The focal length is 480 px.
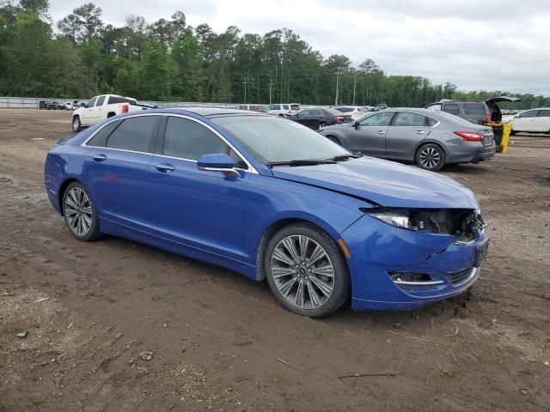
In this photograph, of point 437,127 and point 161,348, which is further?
point 437,127

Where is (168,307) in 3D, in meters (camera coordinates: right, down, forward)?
(-0.87, 0.83, 3.89)

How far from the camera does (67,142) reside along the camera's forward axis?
591cm

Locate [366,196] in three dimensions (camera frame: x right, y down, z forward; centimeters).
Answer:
(67, -7, 353)

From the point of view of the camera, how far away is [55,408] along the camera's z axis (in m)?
2.65

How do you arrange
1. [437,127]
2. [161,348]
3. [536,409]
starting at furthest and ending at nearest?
[437,127] → [161,348] → [536,409]

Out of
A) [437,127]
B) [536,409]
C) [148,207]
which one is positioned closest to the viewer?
[536,409]

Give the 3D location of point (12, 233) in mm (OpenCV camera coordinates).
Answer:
(-3247, 335, 5922)

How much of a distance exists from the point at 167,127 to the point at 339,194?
2109 millimetres

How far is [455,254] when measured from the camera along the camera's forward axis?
3.55 metres

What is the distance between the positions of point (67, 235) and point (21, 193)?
3.16 m

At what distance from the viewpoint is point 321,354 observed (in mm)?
3229

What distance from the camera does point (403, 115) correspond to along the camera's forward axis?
40.0 ft

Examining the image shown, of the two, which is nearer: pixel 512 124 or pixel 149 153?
pixel 149 153

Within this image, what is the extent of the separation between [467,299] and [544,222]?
3.86m

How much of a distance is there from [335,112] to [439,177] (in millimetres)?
23264

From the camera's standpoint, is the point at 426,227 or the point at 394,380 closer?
the point at 394,380

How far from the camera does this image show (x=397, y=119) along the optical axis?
12.2m

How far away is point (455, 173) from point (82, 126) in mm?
17680

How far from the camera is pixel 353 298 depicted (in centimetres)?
353

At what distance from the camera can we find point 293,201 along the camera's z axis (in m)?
3.71

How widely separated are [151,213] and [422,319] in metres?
2.71

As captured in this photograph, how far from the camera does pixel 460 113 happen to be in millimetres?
18719
